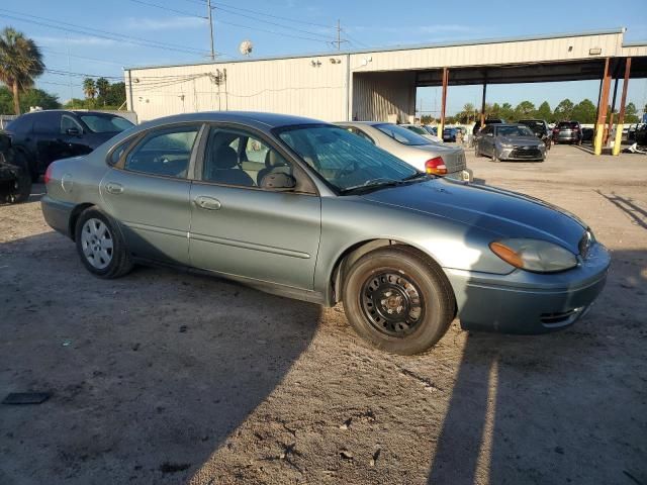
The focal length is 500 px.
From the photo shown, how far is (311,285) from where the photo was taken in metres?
3.43

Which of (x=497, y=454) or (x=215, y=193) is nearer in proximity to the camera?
(x=497, y=454)

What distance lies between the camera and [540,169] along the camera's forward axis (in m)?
16.3

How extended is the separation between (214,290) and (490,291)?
2.47m

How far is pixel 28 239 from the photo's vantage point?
20.2ft

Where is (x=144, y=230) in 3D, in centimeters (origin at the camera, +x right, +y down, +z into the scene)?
(-152, -10, 420)

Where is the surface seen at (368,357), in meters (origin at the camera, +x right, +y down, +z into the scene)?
(0.29, 0.75, 3.24)

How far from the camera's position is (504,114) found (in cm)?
7306

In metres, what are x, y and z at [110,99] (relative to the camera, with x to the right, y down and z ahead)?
(-31.19, -20.97, 72.75)

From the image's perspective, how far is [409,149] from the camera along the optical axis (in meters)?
8.09

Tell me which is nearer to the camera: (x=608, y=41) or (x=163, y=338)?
(x=163, y=338)

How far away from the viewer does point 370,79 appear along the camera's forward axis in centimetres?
2995

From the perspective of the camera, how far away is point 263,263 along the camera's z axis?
11.8 feet

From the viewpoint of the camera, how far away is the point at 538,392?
2812 millimetres

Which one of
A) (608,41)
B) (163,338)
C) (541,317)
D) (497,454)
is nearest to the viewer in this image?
(497,454)

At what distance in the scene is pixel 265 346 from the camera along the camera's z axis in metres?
3.38

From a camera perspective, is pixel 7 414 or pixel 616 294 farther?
pixel 616 294

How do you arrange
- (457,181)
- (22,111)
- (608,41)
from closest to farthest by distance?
(457,181)
(608,41)
(22,111)

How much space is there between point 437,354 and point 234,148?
2.20 m

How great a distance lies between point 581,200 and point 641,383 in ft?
24.6

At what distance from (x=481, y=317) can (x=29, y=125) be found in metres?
10.8

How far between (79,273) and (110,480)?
3.17 metres

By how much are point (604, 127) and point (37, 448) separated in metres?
27.4
